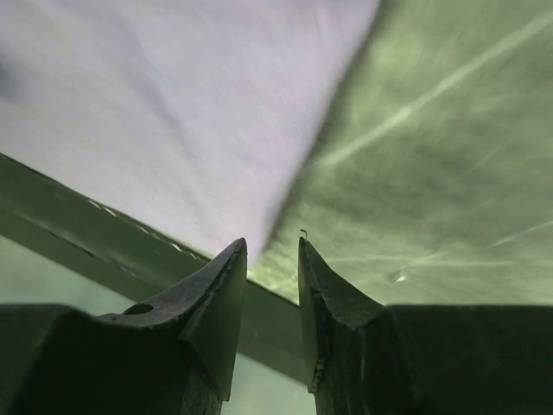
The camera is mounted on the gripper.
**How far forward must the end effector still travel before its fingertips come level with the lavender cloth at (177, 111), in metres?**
Estimated 0.054 metres.

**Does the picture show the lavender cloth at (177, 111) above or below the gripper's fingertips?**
The lavender cloth at (177, 111) appears above the gripper's fingertips in the picture.

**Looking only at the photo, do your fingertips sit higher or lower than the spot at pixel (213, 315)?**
In the photo, the fingertips appear higher than the spot at pixel (213, 315).

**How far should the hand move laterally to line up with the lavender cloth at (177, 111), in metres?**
Probably 0.045 metres to the left.

